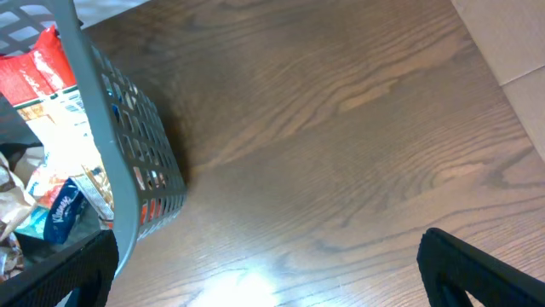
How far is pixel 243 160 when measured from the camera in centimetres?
48.7

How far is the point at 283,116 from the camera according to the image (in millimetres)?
493

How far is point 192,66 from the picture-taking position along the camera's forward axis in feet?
1.685

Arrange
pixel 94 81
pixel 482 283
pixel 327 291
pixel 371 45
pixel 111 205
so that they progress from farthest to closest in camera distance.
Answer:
pixel 371 45 > pixel 327 291 > pixel 111 205 > pixel 94 81 > pixel 482 283

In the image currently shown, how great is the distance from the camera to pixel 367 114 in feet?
1.595

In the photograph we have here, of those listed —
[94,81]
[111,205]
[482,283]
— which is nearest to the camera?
[482,283]

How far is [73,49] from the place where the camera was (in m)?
0.223

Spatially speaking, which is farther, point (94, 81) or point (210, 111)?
point (210, 111)

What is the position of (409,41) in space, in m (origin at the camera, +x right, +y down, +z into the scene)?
(0.254, -0.201, 0.499)

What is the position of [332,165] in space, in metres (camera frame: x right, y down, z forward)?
(0.108, 0.024, 0.478)

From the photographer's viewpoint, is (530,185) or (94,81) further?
(530,185)

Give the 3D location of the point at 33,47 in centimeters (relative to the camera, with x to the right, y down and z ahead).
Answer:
(-26.3, -11.7, 30.5)

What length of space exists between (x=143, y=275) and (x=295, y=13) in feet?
1.784

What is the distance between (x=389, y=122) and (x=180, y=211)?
1.300ft

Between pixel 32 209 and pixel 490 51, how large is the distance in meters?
0.780

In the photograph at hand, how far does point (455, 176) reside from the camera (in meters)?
0.466

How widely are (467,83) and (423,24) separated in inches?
5.22

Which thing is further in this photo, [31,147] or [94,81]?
[31,147]

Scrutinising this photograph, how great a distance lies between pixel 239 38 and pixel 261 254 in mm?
390

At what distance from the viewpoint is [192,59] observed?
0.515m

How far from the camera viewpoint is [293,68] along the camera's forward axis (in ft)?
1.652

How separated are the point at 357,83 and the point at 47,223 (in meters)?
0.539

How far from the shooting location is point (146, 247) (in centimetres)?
47.6
